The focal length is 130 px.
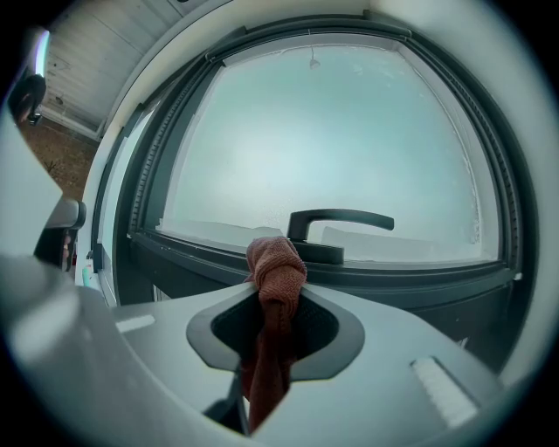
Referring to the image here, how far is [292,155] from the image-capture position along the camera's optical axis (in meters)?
0.22

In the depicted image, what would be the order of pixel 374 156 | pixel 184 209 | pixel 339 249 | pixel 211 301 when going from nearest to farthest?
pixel 211 301, pixel 339 249, pixel 374 156, pixel 184 209

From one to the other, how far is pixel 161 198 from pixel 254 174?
295 millimetres

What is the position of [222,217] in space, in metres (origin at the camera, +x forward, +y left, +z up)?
(0.240, 0.111, 0.004)

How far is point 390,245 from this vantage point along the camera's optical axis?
0.16m

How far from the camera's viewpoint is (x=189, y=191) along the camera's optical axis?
0.924 ft

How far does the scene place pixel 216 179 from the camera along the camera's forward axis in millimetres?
260

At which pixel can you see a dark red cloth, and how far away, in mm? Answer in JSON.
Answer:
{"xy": [274, 273], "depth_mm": 85}

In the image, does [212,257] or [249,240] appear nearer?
[212,257]

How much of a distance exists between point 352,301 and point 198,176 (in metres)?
0.36

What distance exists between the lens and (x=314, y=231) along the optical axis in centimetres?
18.7

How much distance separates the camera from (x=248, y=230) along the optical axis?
21.6 cm

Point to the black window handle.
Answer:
[341,215]

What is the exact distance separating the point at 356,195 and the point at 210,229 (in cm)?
26.9

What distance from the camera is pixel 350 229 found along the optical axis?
17.6 centimetres

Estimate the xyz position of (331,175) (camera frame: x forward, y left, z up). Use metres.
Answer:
(0.195, -0.081, 0.071)

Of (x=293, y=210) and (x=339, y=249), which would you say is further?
(x=293, y=210)

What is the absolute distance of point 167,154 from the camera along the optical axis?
289 millimetres

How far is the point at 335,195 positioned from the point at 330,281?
0.13 meters
